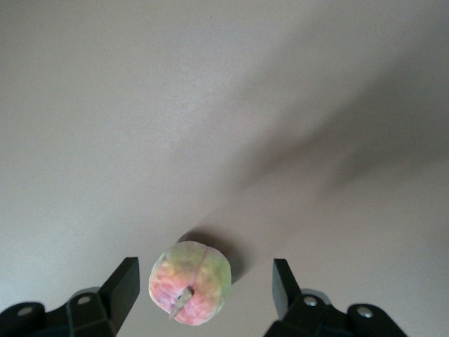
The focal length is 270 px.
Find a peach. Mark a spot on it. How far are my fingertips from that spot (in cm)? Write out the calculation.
Where the fingertips would meet: at (208, 268), depth ~ 16.4 cm
Peach: at (191, 282), depth ~ 22.3 cm
Forward = object depth - fingertip depth = 22.3 - 16.4 = 5.9 cm
Right of the fingertips ~ -1.8 cm
Down from the fingertips ~ 3.3 cm
Straight-line distance = sqrt(forward**2 + right**2 + down**2) = sqrt(5.9**2 + (-1.8)**2 + 3.3**2) = 7.0 cm
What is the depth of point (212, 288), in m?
0.228
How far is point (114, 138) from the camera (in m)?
0.271
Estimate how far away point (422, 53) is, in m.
0.206
